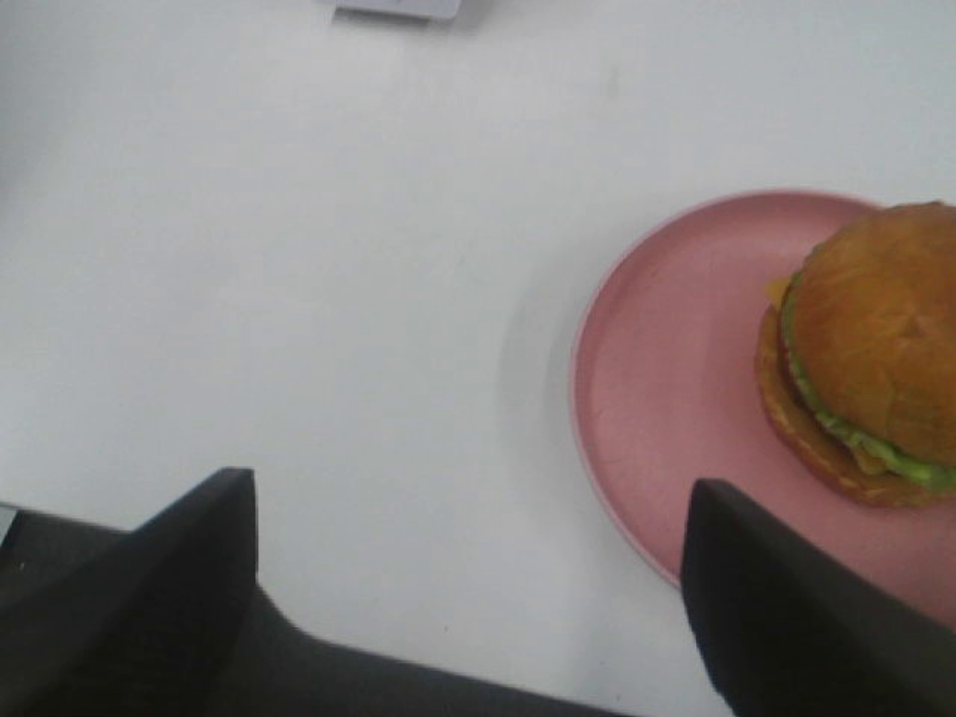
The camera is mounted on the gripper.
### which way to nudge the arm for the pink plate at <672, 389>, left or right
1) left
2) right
2) right

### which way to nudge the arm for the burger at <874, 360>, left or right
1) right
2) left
1) right

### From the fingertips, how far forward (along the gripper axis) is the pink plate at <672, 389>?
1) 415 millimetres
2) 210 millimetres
2) 210 millimetres

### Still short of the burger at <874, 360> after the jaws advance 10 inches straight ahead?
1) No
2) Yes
1) No

